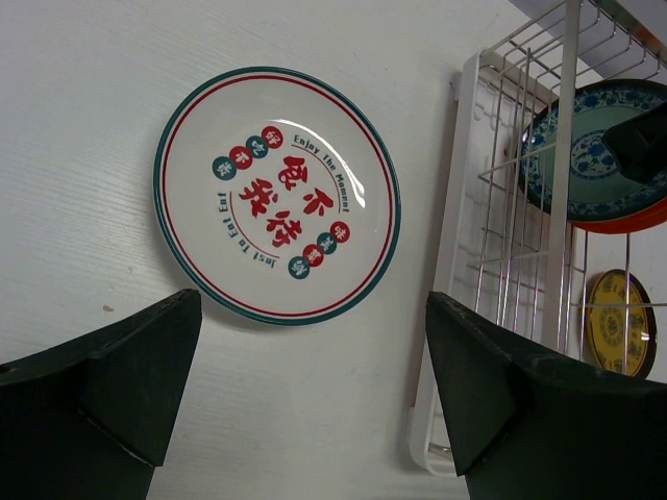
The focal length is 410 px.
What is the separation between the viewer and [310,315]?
12.14 inches

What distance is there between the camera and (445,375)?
123 millimetres

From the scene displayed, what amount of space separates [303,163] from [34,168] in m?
0.189

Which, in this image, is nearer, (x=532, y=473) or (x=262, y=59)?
(x=532, y=473)

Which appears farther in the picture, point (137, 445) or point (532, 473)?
point (137, 445)

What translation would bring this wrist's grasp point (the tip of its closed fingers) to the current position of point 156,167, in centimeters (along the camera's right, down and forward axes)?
(-10.7, -7.4, 12.1)

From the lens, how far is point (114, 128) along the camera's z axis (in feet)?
0.954

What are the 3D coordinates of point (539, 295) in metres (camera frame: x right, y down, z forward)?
(0.241, 0.047, 0.458)

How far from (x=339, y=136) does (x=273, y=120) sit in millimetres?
58

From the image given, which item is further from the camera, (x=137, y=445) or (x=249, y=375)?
(x=249, y=375)

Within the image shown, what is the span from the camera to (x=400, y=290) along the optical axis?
388mm

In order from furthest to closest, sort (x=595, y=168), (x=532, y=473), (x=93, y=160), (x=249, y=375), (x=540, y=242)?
(x=540, y=242), (x=595, y=168), (x=249, y=375), (x=93, y=160), (x=532, y=473)

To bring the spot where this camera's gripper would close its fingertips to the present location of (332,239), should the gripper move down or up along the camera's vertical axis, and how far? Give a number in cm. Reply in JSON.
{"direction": "up", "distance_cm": 2.9}

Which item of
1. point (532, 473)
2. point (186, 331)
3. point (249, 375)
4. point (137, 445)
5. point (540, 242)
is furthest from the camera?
point (540, 242)

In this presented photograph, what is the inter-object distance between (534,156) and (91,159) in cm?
41.8

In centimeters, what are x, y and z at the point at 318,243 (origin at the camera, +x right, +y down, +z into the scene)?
(-0.6, -0.9, 33.5)

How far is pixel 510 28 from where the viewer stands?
0.519 metres

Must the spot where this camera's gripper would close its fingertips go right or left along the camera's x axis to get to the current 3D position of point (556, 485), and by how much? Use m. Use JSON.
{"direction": "right", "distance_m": 0.044}

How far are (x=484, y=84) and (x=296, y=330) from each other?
0.345m

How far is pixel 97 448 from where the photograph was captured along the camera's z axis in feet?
0.276

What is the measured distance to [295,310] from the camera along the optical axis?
0.305 m

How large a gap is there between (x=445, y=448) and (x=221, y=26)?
412mm

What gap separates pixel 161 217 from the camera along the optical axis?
0.266 metres

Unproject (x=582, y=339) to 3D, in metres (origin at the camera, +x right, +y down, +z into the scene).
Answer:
(0.304, 0.101, 0.480)

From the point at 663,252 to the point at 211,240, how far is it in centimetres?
69.2

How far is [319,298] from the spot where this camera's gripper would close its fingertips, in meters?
0.172

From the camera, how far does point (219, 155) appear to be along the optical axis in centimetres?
30.6
